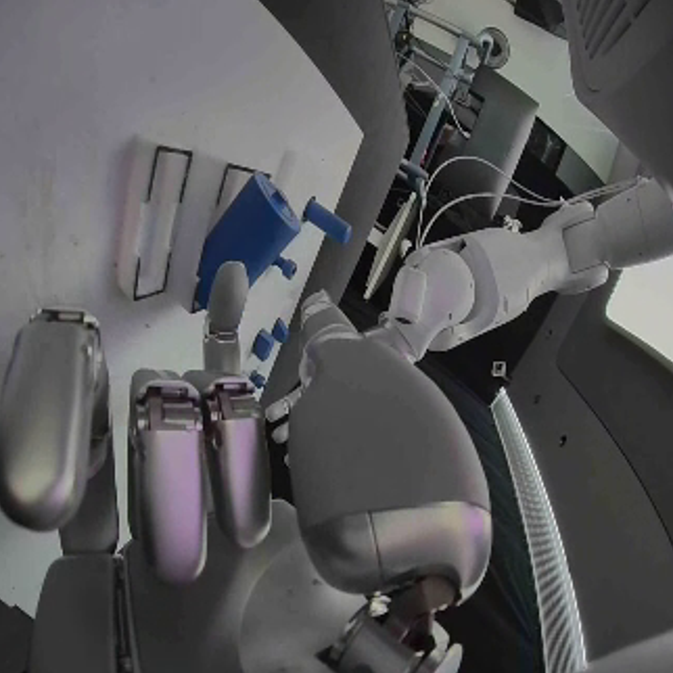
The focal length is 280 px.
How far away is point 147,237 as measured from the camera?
0.093 meters

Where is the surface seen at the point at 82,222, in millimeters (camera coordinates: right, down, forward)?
(-89, -35, 70)

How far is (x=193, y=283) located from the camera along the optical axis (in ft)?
0.423

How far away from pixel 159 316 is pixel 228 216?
0.064 metres

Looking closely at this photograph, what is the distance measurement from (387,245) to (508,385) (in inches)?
97.52

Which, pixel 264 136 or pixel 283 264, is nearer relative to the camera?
pixel 264 136

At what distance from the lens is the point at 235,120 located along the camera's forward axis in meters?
0.121

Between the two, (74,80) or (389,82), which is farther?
(389,82)

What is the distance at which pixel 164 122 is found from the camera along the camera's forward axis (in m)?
0.084

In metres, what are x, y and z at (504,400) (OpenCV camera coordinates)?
(1.946, 0.556, 2.970)

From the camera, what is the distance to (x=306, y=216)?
239 millimetres

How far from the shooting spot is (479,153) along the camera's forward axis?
1269 mm

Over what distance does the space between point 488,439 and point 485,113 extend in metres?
2.237

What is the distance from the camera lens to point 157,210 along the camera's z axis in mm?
92

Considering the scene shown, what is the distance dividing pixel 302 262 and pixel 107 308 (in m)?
0.230

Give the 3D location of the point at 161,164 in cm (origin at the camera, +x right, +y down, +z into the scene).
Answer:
(-6.3, -5.4, 8.4)

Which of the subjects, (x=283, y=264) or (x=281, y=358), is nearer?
(x=283, y=264)

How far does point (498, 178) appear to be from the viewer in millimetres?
1257

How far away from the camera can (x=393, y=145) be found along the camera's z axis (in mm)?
494

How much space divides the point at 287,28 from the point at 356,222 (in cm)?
38.0

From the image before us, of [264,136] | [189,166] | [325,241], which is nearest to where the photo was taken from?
[189,166]

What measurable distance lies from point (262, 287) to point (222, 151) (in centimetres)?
12.2

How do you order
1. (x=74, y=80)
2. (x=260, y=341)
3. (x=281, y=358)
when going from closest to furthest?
(x=74, y=80)
(x=260, y=341)
(x=281, y=358)
